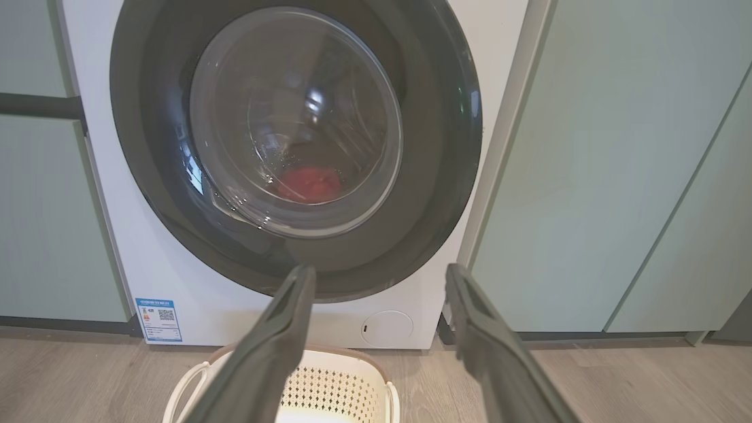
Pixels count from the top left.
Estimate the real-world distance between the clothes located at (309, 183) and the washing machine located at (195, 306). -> approx. 33.5 centimeters
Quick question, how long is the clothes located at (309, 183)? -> approx. 10.1 centimeters
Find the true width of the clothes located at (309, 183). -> approx. 6.0 centimeters
